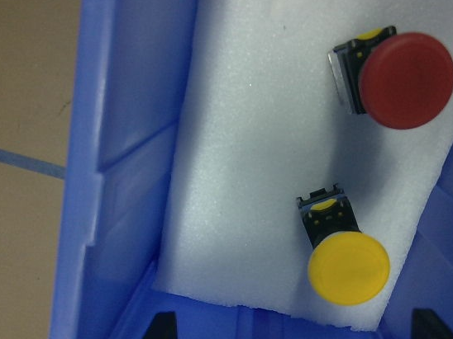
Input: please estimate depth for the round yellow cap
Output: about 7.0 inches
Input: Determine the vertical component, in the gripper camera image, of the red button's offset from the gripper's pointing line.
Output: 4.0 inches up
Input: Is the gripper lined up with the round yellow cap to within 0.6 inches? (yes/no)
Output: no
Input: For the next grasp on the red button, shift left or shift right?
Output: right
